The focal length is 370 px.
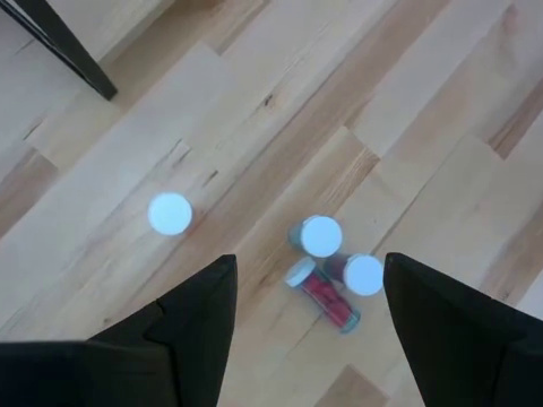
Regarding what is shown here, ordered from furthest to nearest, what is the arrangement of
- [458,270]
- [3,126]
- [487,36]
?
[487,36] > [458,270] > [3,126]

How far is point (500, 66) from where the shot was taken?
1.089 ft

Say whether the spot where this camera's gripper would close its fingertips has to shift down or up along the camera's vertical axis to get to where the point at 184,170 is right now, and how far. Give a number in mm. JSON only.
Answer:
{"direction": "up", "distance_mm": 46}

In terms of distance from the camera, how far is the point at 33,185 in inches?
10.69

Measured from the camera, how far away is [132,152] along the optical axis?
0.929 feet

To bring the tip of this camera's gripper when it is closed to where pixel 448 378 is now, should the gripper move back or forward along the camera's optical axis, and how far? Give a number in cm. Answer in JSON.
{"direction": "back", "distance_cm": 3.6}

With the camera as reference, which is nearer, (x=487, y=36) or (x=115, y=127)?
(x=115, y=127)

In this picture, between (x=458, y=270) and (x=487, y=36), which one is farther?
(x=487, y=36)

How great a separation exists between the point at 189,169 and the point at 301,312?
0.473 feet

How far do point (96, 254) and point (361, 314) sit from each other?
21.2 cm

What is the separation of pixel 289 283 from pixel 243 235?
51 millimetres

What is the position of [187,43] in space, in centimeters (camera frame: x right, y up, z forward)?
(-6.8, 12.8, 29.5)

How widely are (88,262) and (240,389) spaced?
150 mm

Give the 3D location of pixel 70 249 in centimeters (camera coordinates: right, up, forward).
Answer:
(-14.9, -3.4, 27.2)

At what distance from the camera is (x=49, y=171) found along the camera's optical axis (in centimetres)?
27.4

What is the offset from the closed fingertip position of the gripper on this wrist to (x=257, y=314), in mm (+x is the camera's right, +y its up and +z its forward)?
(-23, -67, 177)

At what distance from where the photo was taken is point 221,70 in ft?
0.974

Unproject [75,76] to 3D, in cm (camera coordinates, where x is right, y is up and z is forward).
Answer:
(-15.0, 9.7, 28.1)

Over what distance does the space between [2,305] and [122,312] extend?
8.3cm

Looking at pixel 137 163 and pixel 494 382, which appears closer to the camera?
pixel 494 382

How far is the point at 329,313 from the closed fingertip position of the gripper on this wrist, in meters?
0.191

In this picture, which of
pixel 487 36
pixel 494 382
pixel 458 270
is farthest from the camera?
pixel 487 36

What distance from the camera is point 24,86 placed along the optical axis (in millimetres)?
275

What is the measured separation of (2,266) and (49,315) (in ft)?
0.160

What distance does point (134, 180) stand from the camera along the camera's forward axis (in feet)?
0.924

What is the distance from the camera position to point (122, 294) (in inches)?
10.80

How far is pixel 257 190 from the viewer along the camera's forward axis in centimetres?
29.4
